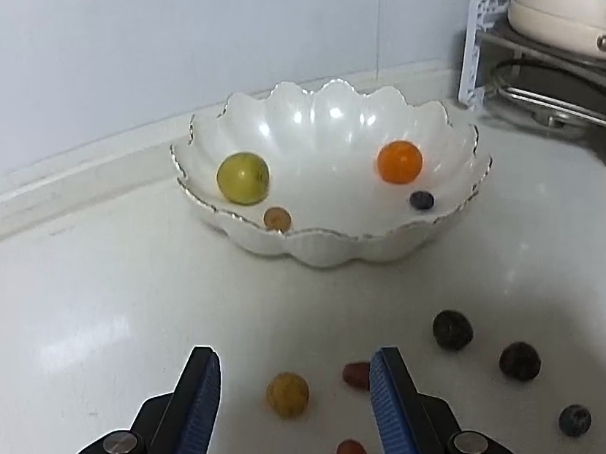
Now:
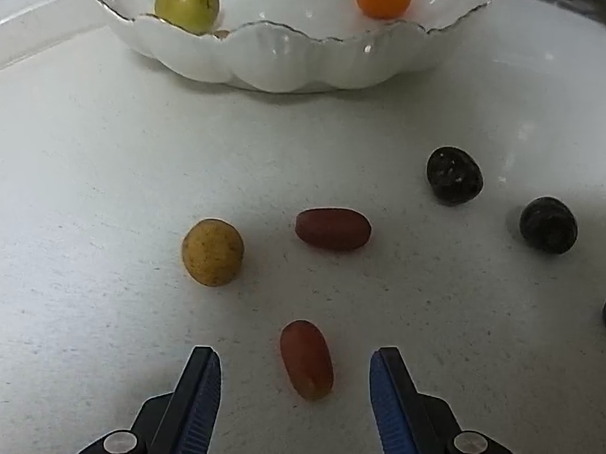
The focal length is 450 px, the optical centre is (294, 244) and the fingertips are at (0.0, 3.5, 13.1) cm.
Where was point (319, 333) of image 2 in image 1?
[362, 448]
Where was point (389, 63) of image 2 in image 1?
[410, 243]
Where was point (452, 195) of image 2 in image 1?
[451, 345]
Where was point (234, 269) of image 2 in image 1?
[302, 407]
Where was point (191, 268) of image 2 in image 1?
[275, 407]
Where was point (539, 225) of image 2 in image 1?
[513, 363]
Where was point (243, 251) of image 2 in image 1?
[309, 395]
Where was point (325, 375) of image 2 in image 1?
out of view
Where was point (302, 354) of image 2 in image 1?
out of view
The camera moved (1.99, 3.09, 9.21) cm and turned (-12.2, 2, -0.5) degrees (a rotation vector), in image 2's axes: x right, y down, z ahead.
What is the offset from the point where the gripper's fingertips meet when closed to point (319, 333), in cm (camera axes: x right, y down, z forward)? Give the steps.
In image 1: (362, 448)
Lens distortion: too large to triangulate
Estimated depth ≈ 16.4 cm
Right of the camera = (x - centre x) × depth / focal length = (319 - 294) × 16.4 / 450 = 0.9 cm
Down from the camera = (y - centre y) × depth / focal length = (333 - 244) × 16.4 / 450 = 3.2 cm
From the fingertips = (right, down, depth) - fingertips = (0.9, 3.2, 16.4) - (0.0, 3.5, 13.1) = (0.9, -0.3, 3.3) cm
Would closing now pinch that exact spot? no
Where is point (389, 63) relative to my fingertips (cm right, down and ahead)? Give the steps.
In image 1: (410, 243)
Lens distortion: too large to triangulate
Estimated depth ≈ 22.4 cm
Right of the camera ≈ 5.1 cm
Down from the camera ≈ -9.7 cm
From the fingertips = (right, down, depth) - fingertips = (5.1, -9.7, 22.4) - (0.0, 3.5, 13.1) = (5.1, -13.2, 9.3) cm
Would closing now pinch that exact spot? no
